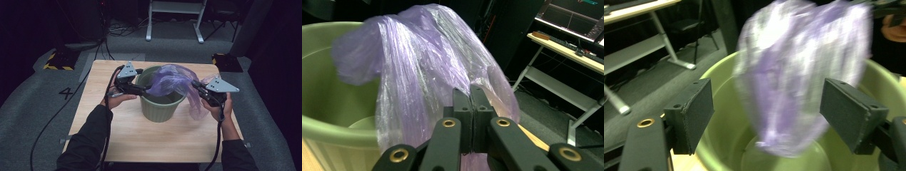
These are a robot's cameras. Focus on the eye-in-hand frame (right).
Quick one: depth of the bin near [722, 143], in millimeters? 206 mm
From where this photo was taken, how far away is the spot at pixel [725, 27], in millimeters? 1460 mm
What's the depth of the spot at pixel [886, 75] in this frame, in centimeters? 16.4 cm
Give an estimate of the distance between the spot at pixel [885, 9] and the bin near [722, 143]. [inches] 10.2 in
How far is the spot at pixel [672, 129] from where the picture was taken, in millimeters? 68 mm
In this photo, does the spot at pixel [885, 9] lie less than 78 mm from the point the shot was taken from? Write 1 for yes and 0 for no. 0
